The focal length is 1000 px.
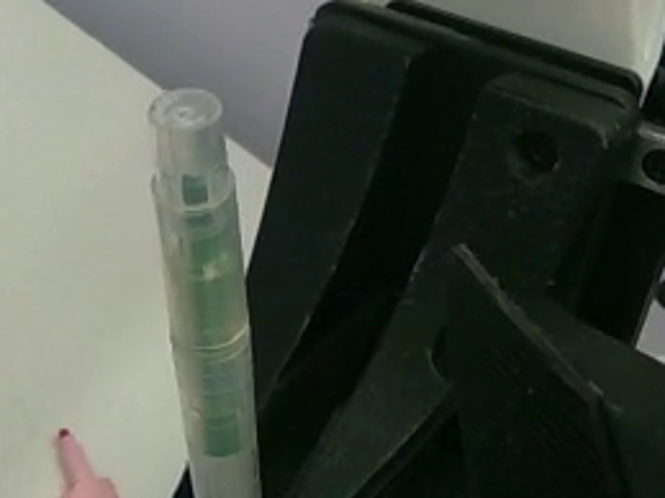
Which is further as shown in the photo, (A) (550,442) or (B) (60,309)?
(B) (60,309)

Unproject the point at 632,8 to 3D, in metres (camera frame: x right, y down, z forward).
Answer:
(0.050, -0.040, 0.167)

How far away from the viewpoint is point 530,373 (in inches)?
4.27

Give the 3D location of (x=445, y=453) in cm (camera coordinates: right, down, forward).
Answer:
(1.9, 3.4, 17.6)

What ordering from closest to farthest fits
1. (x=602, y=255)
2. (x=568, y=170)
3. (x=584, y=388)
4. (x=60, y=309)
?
(x=584, y=388) < (x=568, y=170) < (x=602, y=255) < (x=60, y=309)

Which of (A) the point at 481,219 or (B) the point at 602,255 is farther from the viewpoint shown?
(B) the point at 602,255

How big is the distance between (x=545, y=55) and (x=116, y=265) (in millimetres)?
462

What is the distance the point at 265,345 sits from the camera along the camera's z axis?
0.568 feet

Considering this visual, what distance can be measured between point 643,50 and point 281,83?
60.7cm

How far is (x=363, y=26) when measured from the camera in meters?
0.170

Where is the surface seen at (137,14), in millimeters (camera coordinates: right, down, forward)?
(-153, -185, 767)

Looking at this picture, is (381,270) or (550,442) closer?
(550,442)

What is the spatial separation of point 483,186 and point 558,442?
64 millimetres

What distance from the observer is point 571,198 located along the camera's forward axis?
155 mm

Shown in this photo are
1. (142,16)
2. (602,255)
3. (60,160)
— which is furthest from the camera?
(142,16)

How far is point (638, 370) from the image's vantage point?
3.93 inches

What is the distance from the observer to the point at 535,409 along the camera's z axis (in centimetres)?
10.7

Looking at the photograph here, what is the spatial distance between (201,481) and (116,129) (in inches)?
22.18

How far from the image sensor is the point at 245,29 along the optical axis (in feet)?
2.459

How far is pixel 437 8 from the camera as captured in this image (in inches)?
7.22

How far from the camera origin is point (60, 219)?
1.972 feet

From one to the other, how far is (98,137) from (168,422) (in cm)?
21.4

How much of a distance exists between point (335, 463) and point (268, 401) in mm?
18
